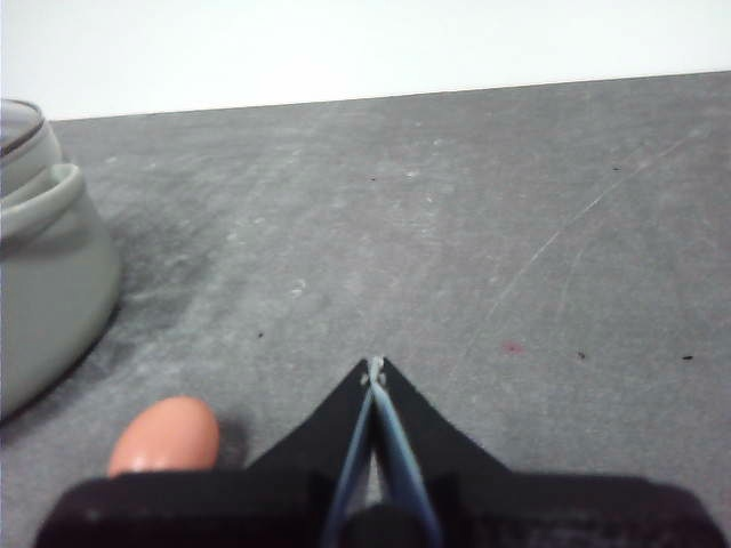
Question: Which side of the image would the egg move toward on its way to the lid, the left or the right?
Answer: left

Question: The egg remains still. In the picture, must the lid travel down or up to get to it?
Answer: down

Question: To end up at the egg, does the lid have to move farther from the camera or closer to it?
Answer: closer

